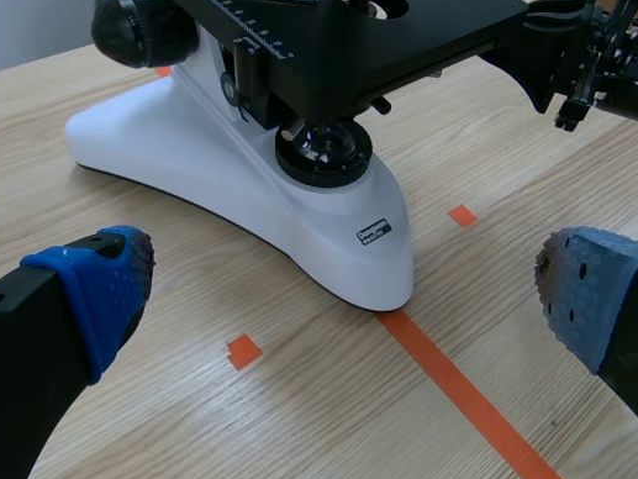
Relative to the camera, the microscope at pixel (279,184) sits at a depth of 32 cm.
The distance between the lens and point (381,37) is 23 cm.
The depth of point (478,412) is 31 cm.
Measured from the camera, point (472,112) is 50 cm away.
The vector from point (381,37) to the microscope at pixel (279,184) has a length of 12 cm.
